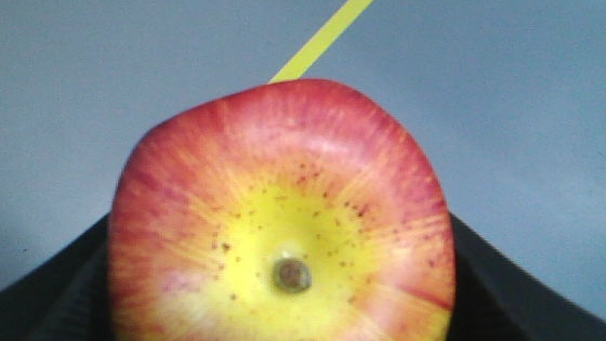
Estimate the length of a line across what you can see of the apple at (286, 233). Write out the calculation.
True span ≈ 6.1 cm
Opposite edges: (109, 233), (451, 233)
Apparent span = 451 - 109 = 342 px
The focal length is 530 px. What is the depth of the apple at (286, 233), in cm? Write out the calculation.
Distance = focal length * true span / apparent span = 530 * 6.1 / 342 = 9.5 cm
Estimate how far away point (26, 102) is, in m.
1.464
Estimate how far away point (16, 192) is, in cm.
131.9
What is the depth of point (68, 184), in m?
1.317
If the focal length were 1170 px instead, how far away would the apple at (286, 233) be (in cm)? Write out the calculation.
Distance = focal length * true span / apparent span = 1170 * 6.1 / 342 = 20.9 cm
